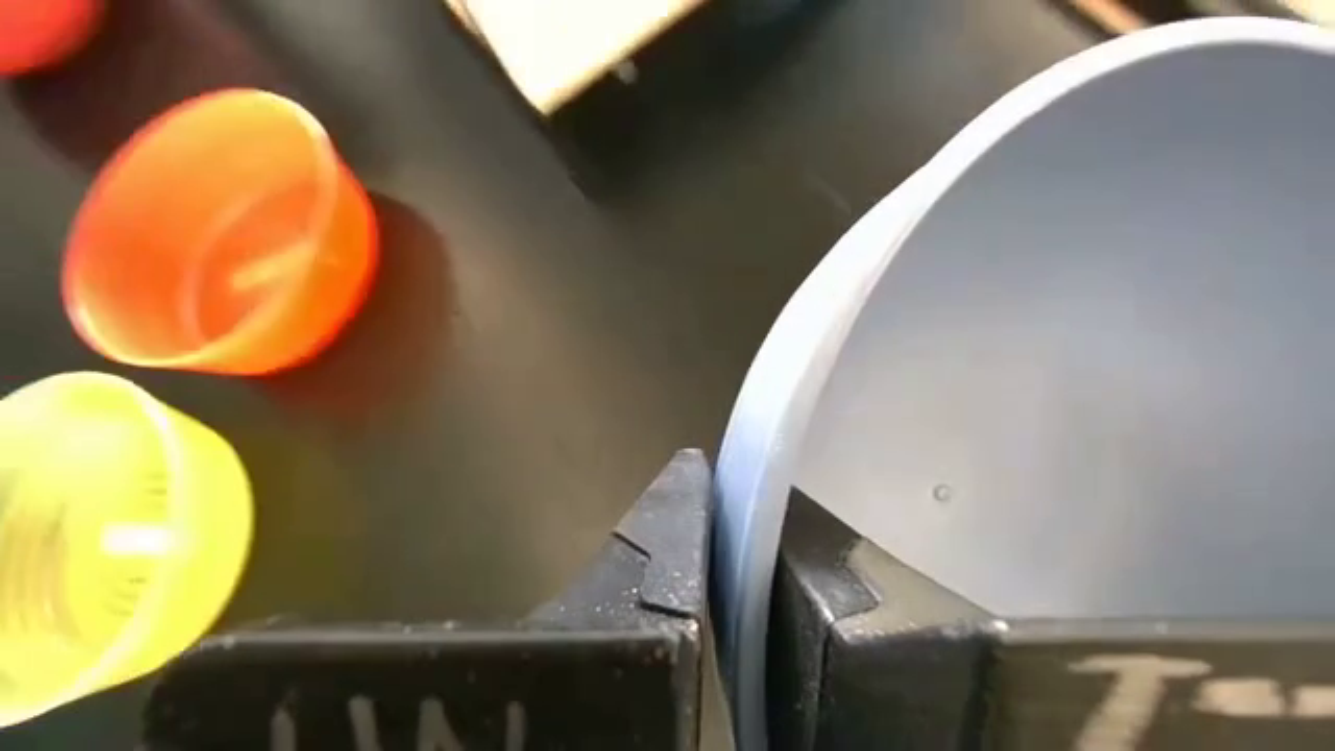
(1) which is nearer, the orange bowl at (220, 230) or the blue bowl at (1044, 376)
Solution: blue bowl
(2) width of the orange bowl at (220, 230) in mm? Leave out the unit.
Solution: 119
